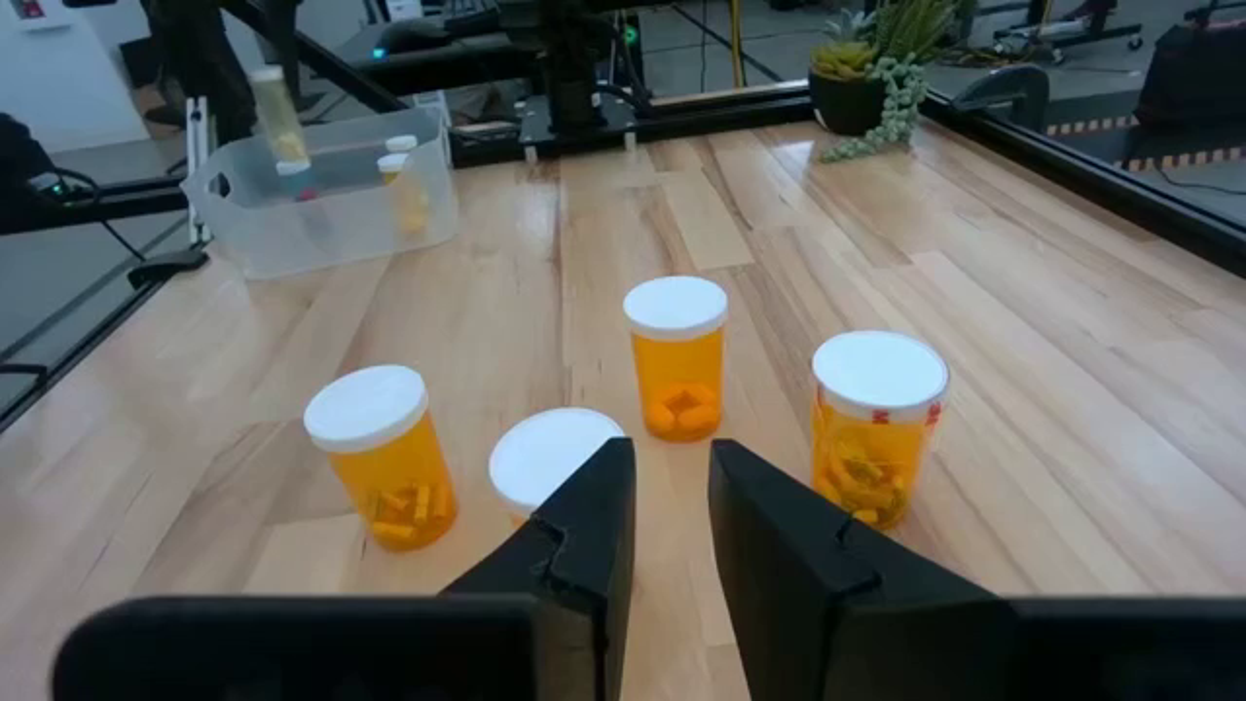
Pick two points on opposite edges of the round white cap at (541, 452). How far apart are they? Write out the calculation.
Real size ≈ 4.1 cm
Edges: (497, 490), (591, 411)
Apparent size = √((591 − 497)² + (490 − 411)²) = 123 px
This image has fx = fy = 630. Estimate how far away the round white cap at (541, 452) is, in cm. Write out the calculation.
Distance from the camera = focal length × real size ÷ apparent size = 630 × 4.1 ÷ 123 = 21.0 cm
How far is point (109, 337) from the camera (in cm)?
45.7
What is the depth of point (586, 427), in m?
0.207
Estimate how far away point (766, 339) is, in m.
0.361
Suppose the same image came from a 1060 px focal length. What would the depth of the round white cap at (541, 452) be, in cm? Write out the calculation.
Distance from the camera = focal length × real size ÷ apparent size = 1060 × 4.1 ÷ 123 = 35.3 cm
